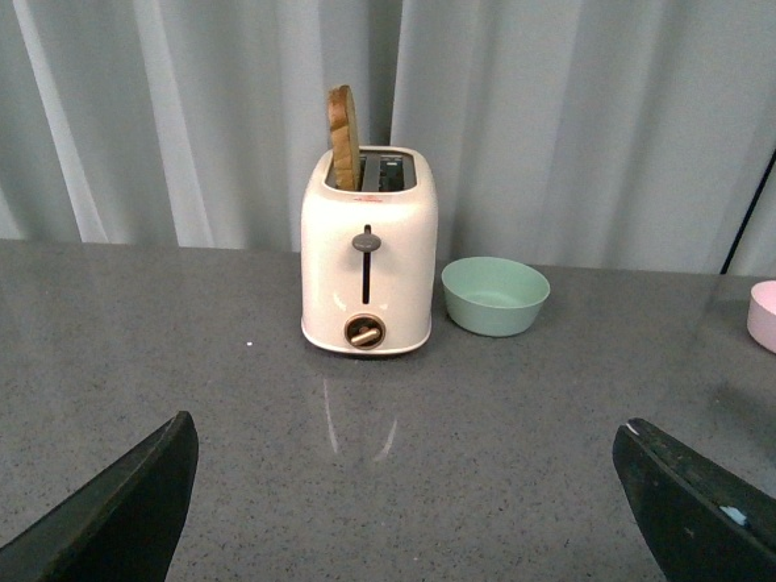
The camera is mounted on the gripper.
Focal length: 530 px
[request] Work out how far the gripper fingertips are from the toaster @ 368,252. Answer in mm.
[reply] About 364 millimetres.
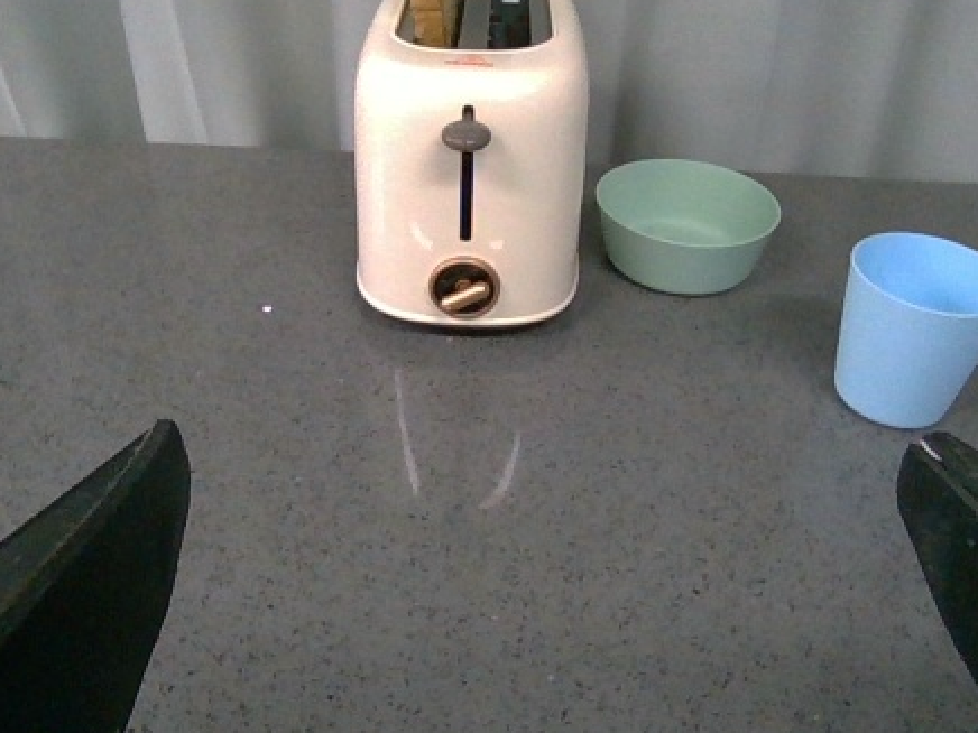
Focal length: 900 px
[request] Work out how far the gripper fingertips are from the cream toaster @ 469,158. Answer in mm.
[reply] About 363 millimetres.
